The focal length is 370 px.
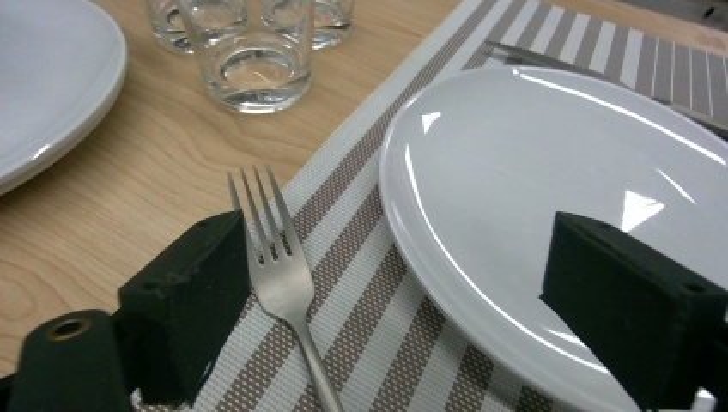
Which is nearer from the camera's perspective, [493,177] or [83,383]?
[83,383]

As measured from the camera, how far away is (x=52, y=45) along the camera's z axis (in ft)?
0.731

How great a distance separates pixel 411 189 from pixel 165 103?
0.150m

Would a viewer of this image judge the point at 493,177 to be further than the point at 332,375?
Yes

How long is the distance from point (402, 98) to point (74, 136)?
0.560 feet

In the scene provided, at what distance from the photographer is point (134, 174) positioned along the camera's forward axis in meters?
0.180

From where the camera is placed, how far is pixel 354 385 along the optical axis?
0.131 m

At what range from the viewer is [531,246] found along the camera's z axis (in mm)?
170

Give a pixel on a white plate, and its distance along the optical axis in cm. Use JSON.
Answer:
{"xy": [557, 172], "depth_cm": 20.0}

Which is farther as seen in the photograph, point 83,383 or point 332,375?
point 332,375

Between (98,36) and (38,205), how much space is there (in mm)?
108

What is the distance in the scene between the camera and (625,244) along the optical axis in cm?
7.6

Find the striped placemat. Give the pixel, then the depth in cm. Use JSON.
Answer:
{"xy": [361, 224], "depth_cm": 17.3}

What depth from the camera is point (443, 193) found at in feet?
0.600

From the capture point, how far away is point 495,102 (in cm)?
22.4

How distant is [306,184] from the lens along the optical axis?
18.4 centimetres

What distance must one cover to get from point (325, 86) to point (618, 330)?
204mm

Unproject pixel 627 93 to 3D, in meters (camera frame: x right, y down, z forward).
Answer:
(0.161, -0.068, 0.225)

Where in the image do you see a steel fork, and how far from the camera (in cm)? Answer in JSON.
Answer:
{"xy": [280, 265], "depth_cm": 15.3}

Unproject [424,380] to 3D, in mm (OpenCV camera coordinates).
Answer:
(22, 63, 134)
